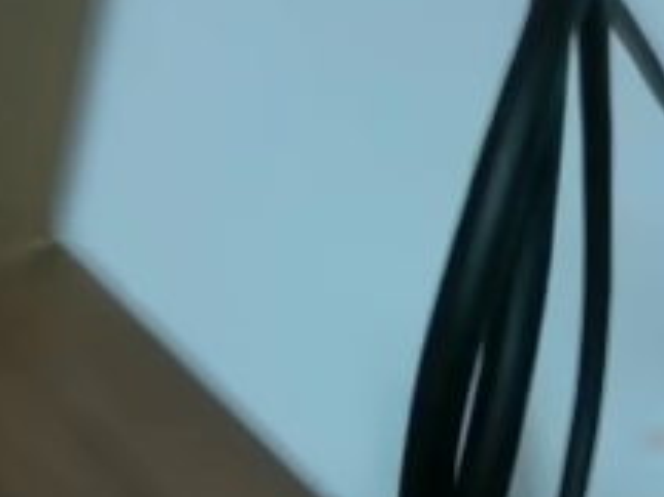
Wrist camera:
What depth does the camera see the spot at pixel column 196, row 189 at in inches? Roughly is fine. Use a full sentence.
The spot at pixel column 196, row 189 has a depth from the camera of 21 inches.
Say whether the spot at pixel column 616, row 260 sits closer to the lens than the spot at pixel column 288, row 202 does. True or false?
true
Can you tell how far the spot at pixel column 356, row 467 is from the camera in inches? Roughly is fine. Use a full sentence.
As far as I can tell, the spot at pixel column 356, row 467 is 20 inches from the camera.
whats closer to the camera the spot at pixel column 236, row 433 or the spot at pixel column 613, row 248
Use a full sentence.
From the camera's viewpoint, the closer of the spot at pixel column 236, row 433 and the spot at pixel column 613, row 248 is the spot at pixel column 613, row 248.
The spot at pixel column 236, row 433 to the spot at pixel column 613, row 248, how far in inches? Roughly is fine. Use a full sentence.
A straight line from the spot at pixel column 236, row 433 to the spot at pixel column 613, row 248 would be 10 inches long.
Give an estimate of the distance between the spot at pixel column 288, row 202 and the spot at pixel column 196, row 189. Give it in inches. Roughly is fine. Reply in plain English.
Straight-line distance, the spot at pixel column 288, row 202 to the spot at pixel column 196, row 189: 3 inches.
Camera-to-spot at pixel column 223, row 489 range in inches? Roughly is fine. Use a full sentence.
The camera is separated from the spot at pixel column 223, row 489 by 20 inches.
